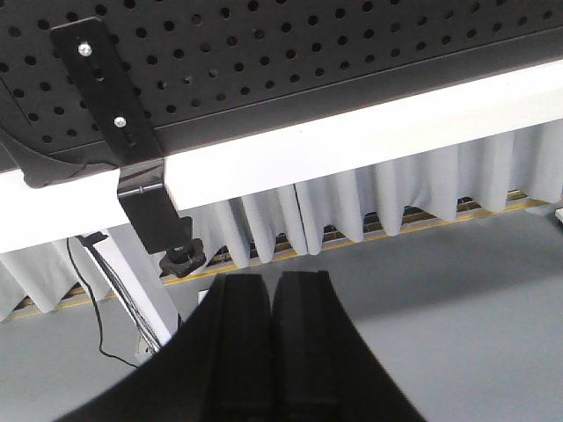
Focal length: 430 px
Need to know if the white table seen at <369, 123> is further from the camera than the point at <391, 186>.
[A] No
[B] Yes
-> A
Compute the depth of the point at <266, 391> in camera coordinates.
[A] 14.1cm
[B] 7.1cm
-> B
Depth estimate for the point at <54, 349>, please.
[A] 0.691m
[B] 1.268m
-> B
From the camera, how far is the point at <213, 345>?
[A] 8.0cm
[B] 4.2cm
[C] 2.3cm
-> A
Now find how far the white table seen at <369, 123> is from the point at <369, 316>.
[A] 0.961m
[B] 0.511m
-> A
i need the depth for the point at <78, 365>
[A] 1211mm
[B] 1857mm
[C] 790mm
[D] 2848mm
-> A
